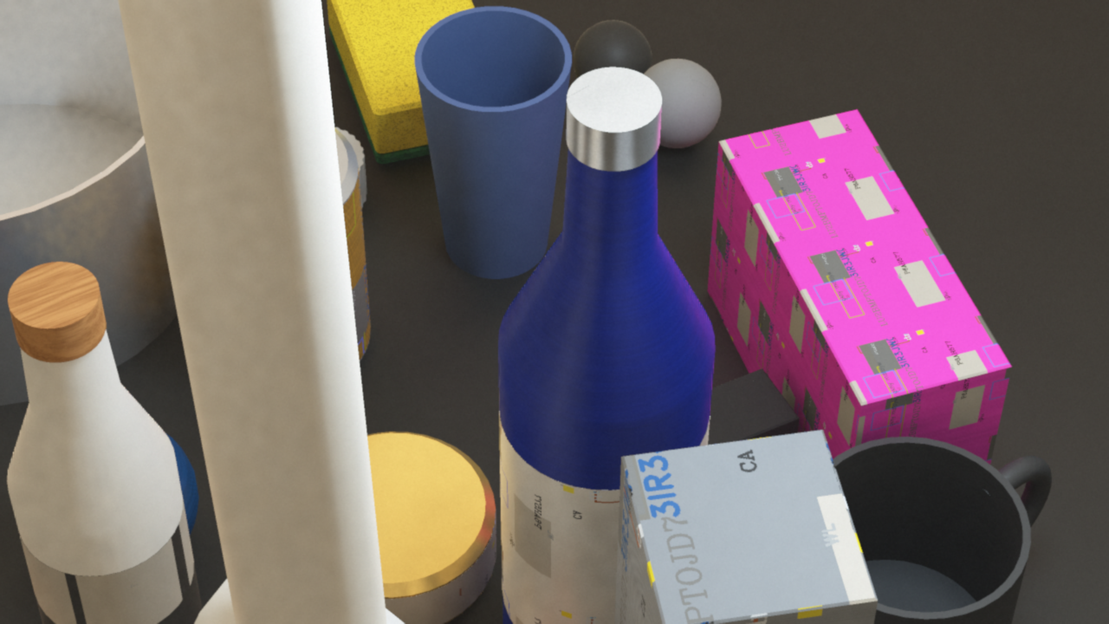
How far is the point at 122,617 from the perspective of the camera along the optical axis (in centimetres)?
89.5

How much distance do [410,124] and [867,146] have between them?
0.766 feet

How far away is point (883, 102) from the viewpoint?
1.211 metres

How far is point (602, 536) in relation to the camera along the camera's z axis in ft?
2.879

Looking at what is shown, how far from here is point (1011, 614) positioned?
0.940 metres

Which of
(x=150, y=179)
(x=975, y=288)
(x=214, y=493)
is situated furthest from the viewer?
(x=975, y=288)

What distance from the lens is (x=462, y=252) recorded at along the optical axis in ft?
3.682

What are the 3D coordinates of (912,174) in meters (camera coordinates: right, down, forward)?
(0.172, -0.066, 1.177)

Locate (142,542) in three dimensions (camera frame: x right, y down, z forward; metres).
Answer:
(-0.147, 0.082, 0.871)

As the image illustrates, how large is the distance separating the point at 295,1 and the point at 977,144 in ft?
2.193

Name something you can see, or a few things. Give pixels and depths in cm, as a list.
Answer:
- ball (685,101): 115.7 cm
- box (848,292): 99.4 cm

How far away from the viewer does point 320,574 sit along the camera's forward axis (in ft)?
2.421

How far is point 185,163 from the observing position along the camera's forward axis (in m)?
0.607

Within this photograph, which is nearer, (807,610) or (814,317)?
(807,610)

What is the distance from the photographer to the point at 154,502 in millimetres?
866

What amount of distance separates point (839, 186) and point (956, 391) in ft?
0.373

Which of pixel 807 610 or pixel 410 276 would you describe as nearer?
pixel 807 610

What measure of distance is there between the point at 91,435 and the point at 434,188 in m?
0.359
